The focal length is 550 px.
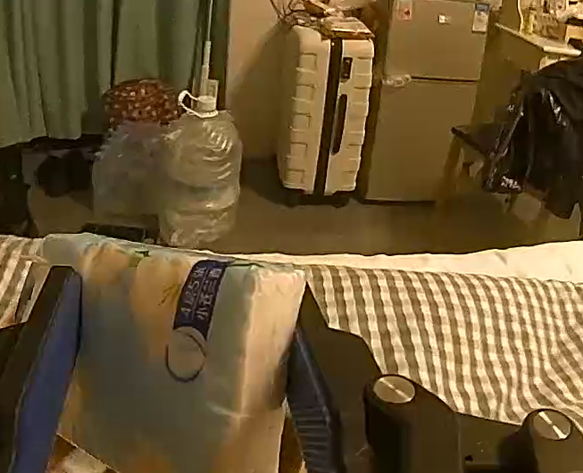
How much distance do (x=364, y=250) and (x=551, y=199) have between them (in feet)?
2.21

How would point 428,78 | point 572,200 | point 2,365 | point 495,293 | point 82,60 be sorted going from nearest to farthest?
point 2,365, point 495,293, point 572,200, point 428,78, point 82,60

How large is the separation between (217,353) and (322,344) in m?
0.02

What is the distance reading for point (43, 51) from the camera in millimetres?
1973

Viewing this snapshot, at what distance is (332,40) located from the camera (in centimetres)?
168.7

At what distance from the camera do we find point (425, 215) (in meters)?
2.01

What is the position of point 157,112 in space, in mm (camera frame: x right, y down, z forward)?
(-526, -486, 2093)

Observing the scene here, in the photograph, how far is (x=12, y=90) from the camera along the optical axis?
1964 millimetres

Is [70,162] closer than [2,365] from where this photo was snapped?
No

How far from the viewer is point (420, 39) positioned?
1753 mm

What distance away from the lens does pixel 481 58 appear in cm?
182.8

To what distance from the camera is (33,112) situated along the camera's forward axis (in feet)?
6.77

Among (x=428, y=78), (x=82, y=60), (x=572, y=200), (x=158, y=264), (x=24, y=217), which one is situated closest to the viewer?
(x=158, y=264)

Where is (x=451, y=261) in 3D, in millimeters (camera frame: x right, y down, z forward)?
(215, 39, 721)

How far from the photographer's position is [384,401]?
0.08m

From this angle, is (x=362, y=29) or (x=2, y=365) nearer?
(x=2, y=365)

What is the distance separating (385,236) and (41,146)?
4.641 feet

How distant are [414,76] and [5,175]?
1516mm

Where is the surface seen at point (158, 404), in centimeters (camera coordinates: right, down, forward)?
(-2.5, 3.4, 10.5)

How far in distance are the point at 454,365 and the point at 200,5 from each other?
1.95 metres

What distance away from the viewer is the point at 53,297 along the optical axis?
0.10 meters

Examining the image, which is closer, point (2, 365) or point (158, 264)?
point (2, 365)

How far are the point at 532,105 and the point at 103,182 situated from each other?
1.36m
